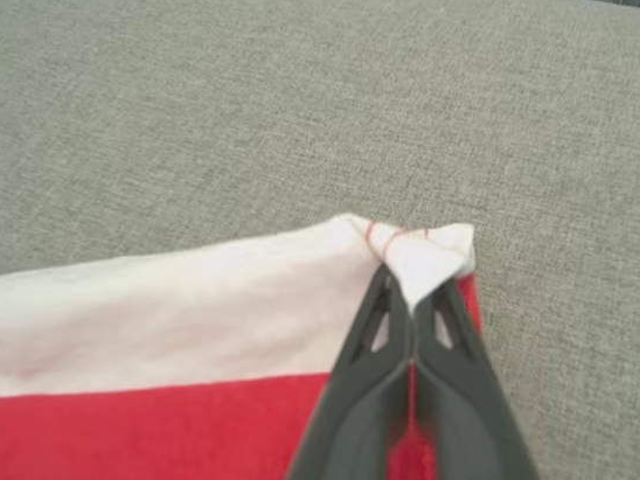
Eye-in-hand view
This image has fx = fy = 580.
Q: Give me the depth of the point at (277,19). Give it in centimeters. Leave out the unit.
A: 23.1
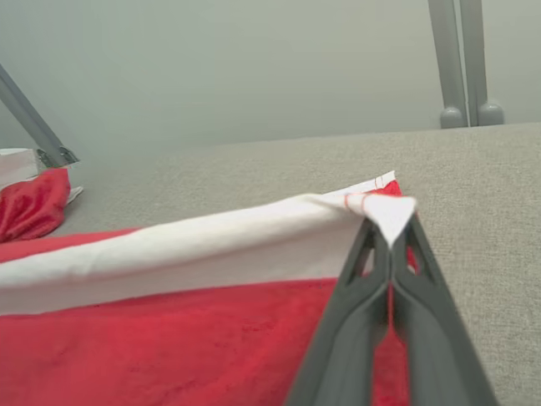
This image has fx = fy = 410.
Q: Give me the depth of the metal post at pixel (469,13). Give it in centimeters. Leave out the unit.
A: 54.8
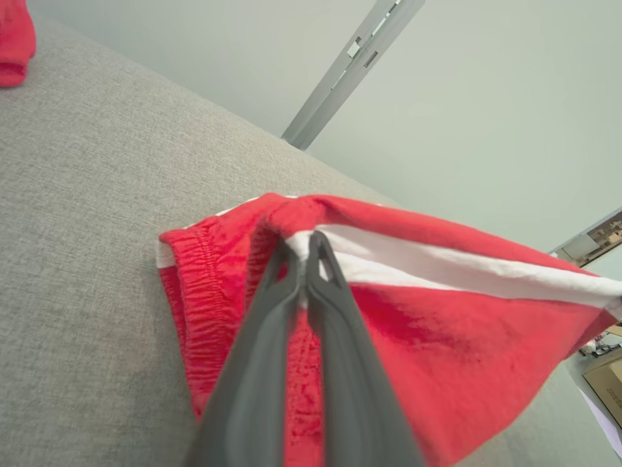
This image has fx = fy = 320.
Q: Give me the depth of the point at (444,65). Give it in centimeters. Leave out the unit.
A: 67.6
